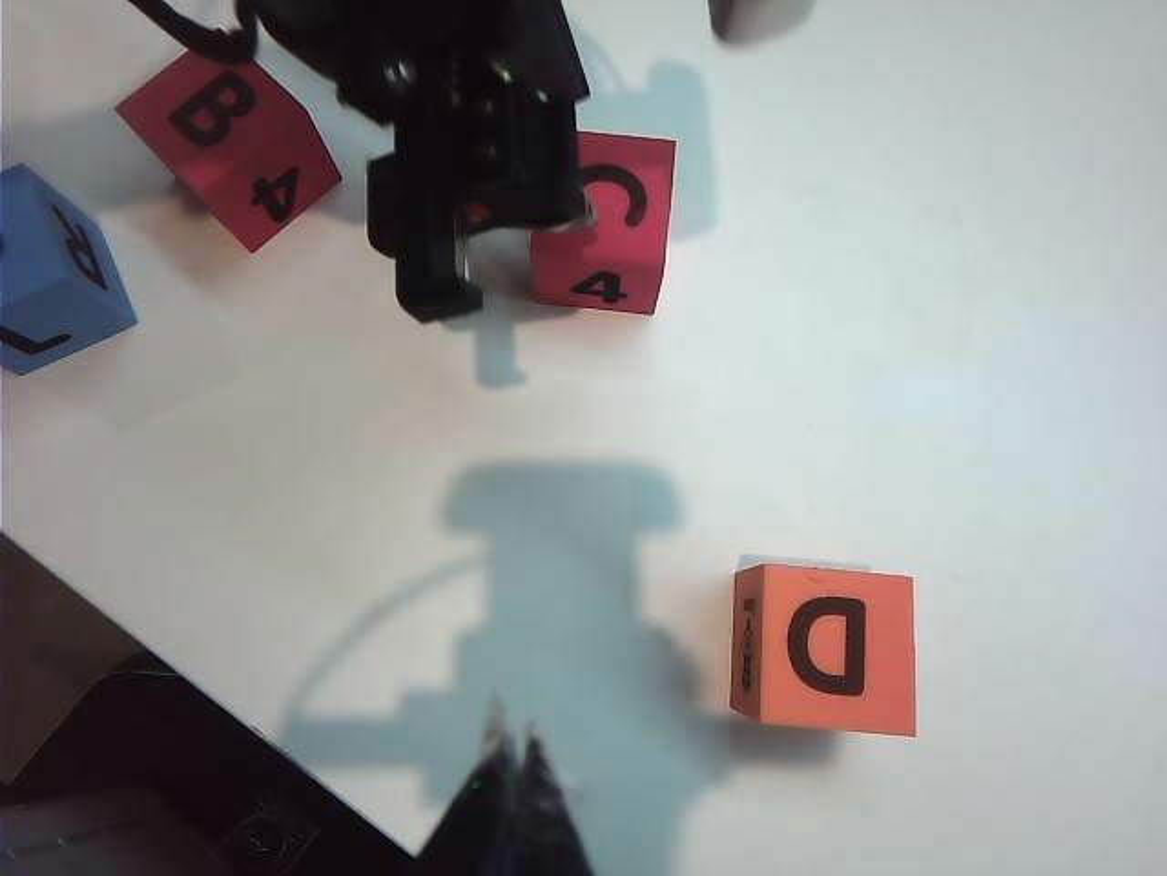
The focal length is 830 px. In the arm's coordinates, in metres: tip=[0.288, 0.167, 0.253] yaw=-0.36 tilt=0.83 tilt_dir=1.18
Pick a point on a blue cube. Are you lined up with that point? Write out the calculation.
Blue cube: at (62, 292)
Where the gripper would land if it went straight down: (555, 698)
Error right in the image ≈ -0.181 m
Error up in the image ≈ 0.137 m
Image right, in the arm's axes = (cos(yaw), sin(yaw)) = (cos(-0.36), sin(-0.36)) = (0.936, -0.352)
Image up, in the arm's axes = (-sin(yaw), cos(yaw)) = (0.352, 0.936)
Move = error right × image right + error up × image up = -0.181 × (0.936, -0.352) + 0.137 × (0.352, 0.936) = (-0.121, 0.192) m
New position = tip + move = (0.288, 0.167) + (-0.121, 0.192) = (0.167, 0.359) m
Length of the move = √((-0.121)² + 0.192²) = 0.227 m
Lined up (within 0.02 m)? 0.227 ≥ 0.02, so no
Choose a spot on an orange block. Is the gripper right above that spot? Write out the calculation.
Orange block: at (825, 637)
Where the gripper would land if it went straight down: (555, 698)
Error right in the image ≈ 0.088 m
Error up in the image ≈ 0.021 m
Image right, in the arm's axes = (cos(yaw), sin(yaw)) = (cos(-0.36), sin(-0.36)) = (0.936, -0.352)
Image up, in the arm's axes = (-sin(yaw), cos(yaw)) = (0.352, 0.936)
Move = error right × image right + error up × image up = 0.088 × (0.936, -0.352) + 0.021 × (0.352, 0.936) = (0.090, -0.011) m
New position = tip + move = (0.288, 0.167) + (0.090, -0.011) = (0.378, 0.156) m
Length of the move = √(0.090² + (-0.011)²) = 0.091 m
Lined up (within 0.02 m)? 0.091 ≥ 0.02, so no
